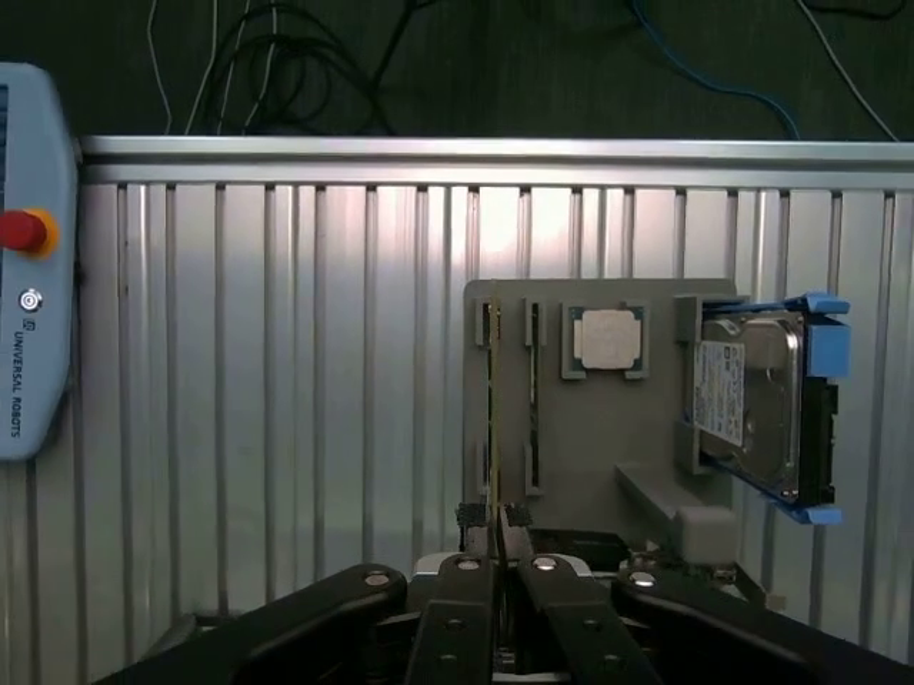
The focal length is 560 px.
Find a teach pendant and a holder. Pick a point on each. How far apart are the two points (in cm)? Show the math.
Teach pendant: at (27, 259), depth: about 41.2 cm
Holder: at (571, 444), depth: about 43.4 cm
Difference in the image plane: about 43.1 cm
Depth difference = 43.4 - 41.2 = 2.2 cm
Distance = sqrt(difference in the image plane^2 + depth difference^2) = sqrt(43.1^2 + 2.2^2) = 43.2 cm
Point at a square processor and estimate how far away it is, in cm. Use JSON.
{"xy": [610, 340], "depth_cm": 41.7}
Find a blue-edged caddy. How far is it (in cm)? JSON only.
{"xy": [817, 406], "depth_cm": 28.3}
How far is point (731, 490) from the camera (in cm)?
43.6
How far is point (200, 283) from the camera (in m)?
0.45
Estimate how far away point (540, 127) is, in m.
1.26
